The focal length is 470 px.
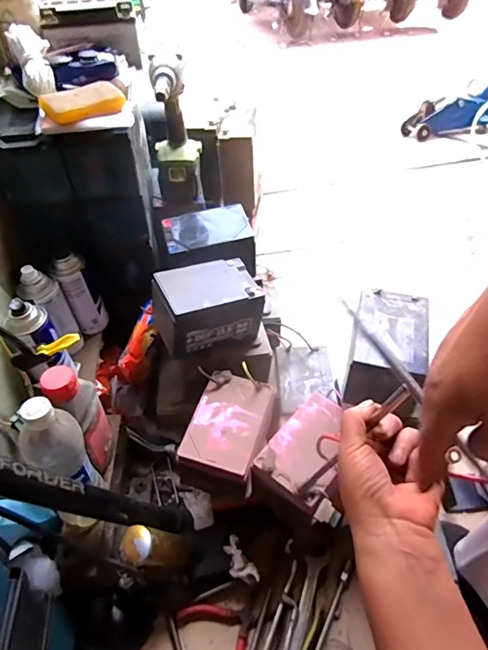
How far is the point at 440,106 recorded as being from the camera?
1.771m

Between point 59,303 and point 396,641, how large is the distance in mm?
614

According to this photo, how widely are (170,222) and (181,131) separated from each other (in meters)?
0.174

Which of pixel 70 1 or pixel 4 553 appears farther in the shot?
pixel 70 1

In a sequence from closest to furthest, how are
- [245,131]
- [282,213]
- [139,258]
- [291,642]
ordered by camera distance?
[291,642], [139,258], [245,131], [282,213]

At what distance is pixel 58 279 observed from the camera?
725 mm

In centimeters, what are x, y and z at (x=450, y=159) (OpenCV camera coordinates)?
(69.8, -56.0, 161.1)

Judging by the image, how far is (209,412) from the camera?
2.187 ft

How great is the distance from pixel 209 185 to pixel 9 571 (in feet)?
2.819

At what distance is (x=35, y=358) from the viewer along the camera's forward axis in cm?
52.3

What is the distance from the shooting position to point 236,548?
0.677 meters

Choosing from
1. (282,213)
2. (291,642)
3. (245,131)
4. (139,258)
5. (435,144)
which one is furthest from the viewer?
(435,144)

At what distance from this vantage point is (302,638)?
625mm

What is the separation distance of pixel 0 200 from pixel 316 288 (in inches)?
36.05

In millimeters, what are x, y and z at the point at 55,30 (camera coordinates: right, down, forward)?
(-300, -467, 751)

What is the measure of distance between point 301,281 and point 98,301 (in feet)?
2.498

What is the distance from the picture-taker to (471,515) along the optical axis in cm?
74.4

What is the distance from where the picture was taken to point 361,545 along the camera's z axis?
359 mm

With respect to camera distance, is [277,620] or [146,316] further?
[146,316]

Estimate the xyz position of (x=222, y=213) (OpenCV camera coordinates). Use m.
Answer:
(-0.038, -0.196, 0.834)

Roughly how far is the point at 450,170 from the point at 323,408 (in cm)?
119.3

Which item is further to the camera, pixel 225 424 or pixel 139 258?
pixel 139 258

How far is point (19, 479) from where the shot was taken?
0.472 meters
